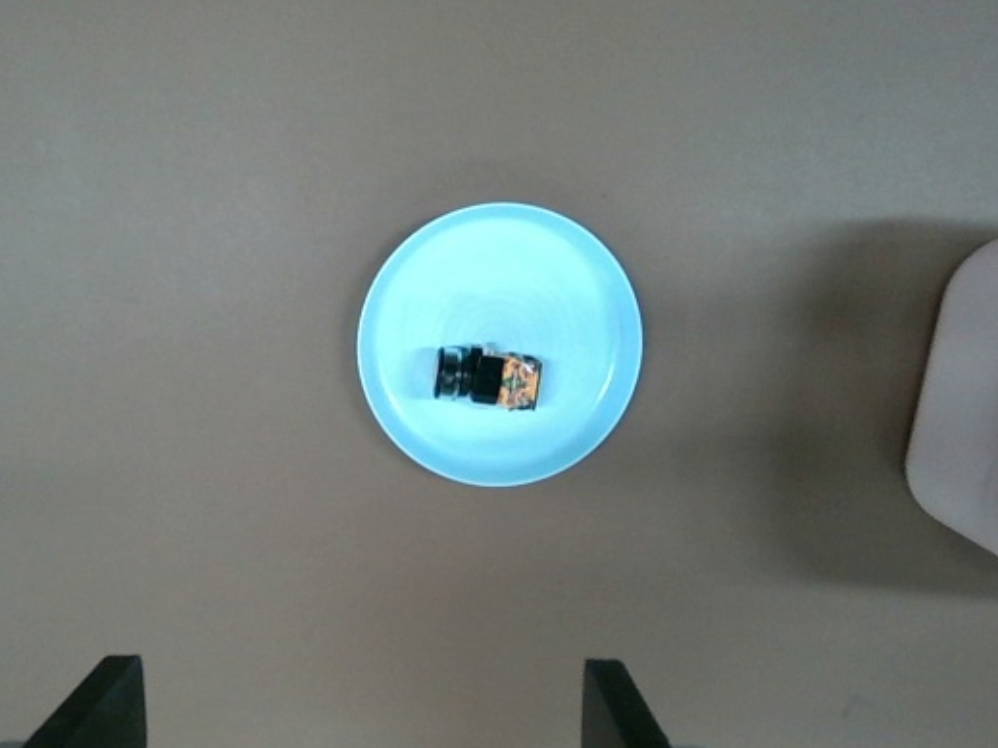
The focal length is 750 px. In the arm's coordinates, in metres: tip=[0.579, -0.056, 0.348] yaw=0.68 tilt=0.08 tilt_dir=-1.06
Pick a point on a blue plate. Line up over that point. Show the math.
Blue plate: pixel (504, 275)
Going straight down, the gripper lands at: (401, 425)
Gap right in the picture ≈ 0.071 m
Gap up in the picture ≈ 0.098 m
Picture right, in the arm's axes = (cos(yaw), sin(yaw)) = (cos(0.68), sin(0.68)) = (0.778, 0.629)
Picture up, in the arm's axes = (-sin(yaw), cos(yaw)) = (-0.629, 0.778)
Move = gap right × picture right + gap up × picture up = 0.071 × (0.778, 0.629) + 0.098 × (-0.629, 0.778) = (-0.006, 0.121) m
Target = tip + move = (0.579, -0.056) + (-0.006, 0.121) = (0.573, 0.065) m
Distance to move = √((-0.006)² + 0.121²) = 0.121 m
Lined up already (within 0.02 m)? 0.121 ≥ 0.02, so no
